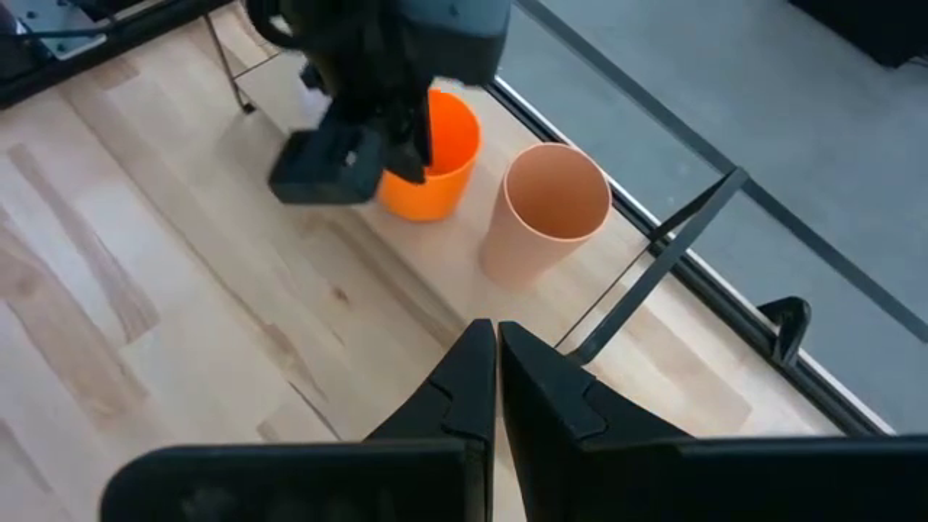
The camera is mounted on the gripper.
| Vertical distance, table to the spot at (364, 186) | 9 inches |
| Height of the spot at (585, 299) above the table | 2 inches |
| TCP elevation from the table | 13 inches |
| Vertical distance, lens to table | 17 inches |
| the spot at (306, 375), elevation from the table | 0 inches |
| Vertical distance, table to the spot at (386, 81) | 10 inches |
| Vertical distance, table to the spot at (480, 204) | 2 inches |
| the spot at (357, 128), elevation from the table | 10 inches |
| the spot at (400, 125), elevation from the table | 9 inches |
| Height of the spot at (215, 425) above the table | 0 inches |
